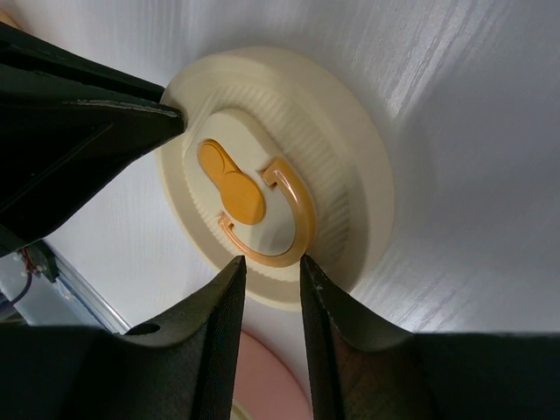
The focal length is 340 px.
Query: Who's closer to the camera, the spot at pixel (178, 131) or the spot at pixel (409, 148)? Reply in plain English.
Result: Comparing the spot at pixel (178, 131) and the spot at pixel (409, 148), the smaller distance from the camera belongs to the spot at pixel (409, 148).
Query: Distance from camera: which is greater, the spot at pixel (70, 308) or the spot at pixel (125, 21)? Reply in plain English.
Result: Of the spot at pixel (70, 308) and the spot at pixel (125, 21), the one farther from the camera is the spot at pixel (70, 308).
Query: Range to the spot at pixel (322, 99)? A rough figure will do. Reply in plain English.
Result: The z-distance from the camera to the spot at pixel (322, 99) is 109 mm.
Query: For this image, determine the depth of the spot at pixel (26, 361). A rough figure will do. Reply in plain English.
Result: In camera coordinates, the spot at pixel (26, 361) has a depth of 32 mm.
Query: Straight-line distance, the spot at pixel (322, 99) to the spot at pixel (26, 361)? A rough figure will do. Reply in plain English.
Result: The real-world distance between the spot at pixel (322, 99) and the spot at pixel (26, 361) is approximately 99 mm.
